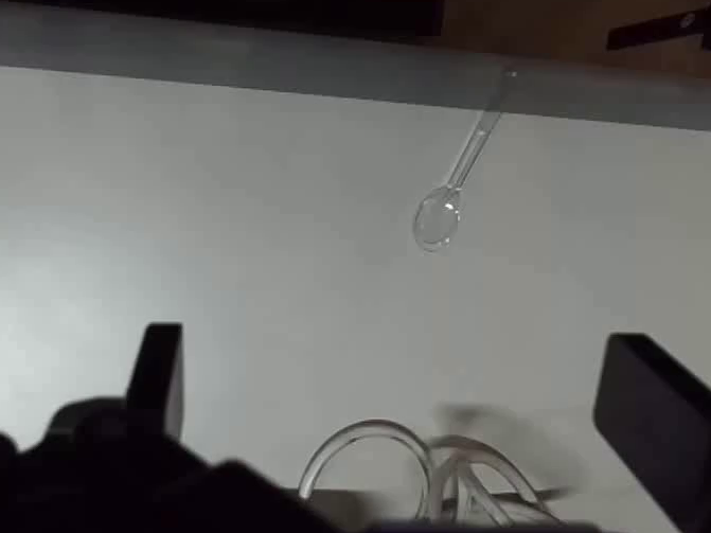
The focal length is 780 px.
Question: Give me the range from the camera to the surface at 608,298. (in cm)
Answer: 53.4 cm

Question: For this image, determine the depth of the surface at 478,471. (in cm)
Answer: 52.8 cm

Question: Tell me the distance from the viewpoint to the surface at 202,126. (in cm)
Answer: 42.8 cm

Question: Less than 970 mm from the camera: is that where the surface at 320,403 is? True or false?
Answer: true

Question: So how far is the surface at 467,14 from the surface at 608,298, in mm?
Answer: 889 mm

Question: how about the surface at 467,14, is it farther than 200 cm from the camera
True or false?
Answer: false

